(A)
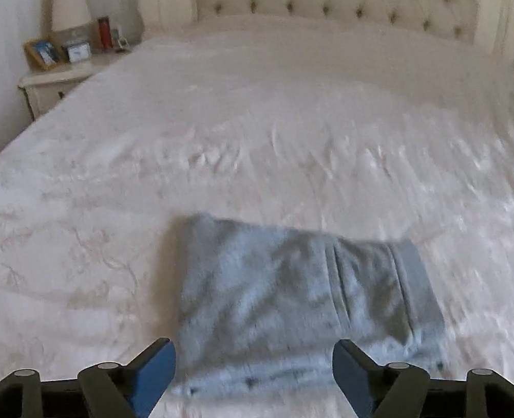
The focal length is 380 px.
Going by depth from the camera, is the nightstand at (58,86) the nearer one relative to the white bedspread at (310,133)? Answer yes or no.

No.

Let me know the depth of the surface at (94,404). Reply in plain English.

The distance between the lens and the surface at (94,404) is 7.3 centimetres.

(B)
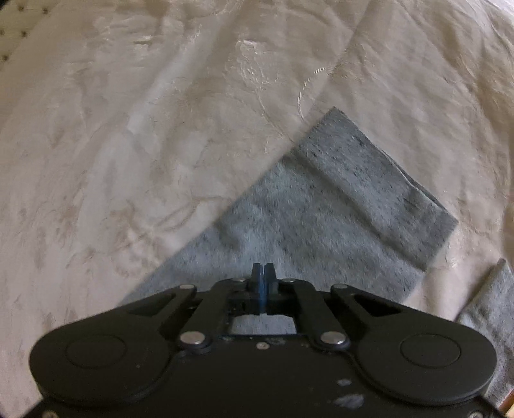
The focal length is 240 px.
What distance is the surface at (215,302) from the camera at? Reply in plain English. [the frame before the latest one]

The range from the camera to the surface at (215,302) is 39.6 centimetres.

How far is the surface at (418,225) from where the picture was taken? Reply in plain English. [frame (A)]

Along the camera's viewing axis, the surface at (418,225) is 51.6 centimetres out.

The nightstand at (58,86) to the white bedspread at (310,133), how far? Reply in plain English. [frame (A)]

The distance separating the nightstand at (58,86) and the white bedspread at (310,133) is roughly 140.9 centimetres.

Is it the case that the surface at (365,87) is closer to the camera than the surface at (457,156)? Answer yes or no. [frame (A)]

No.

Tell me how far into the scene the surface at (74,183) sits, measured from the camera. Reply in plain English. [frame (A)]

In camera coordinates, the surface at (74,183) has a depth of 61.6 centimetres.

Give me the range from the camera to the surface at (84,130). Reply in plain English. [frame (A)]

The depth of the surface at (84,130) is 79.9 centimetres.

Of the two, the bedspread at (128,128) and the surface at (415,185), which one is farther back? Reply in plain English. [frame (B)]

Of the bedspread at (128,128) and the surface at (415,185), the one farther from the camera is the bedspread at (128,128).

